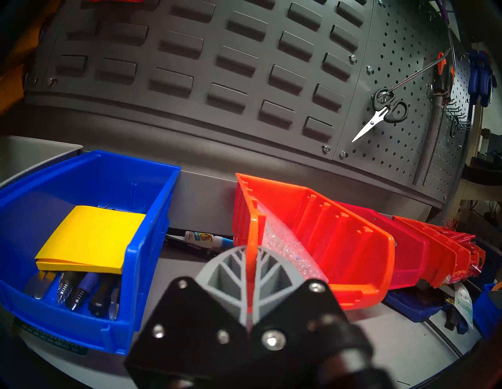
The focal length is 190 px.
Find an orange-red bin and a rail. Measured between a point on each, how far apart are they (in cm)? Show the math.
Orange-red bin: pixel (340, 244), depth ≈ 16.8 cm
Rail: pixel (206, 195), depth ≈ 25.1 cm
Offset across the image ≈ 14.6 cm
Depth offset = 25.1 − 16.8 = 8.3 cm
Distance = √(offset across the image² + depth offset²) = √(14.6² + 8.3²) = 16.8 cm
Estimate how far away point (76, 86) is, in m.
0.193
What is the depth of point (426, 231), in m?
0.352
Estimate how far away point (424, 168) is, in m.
0.344
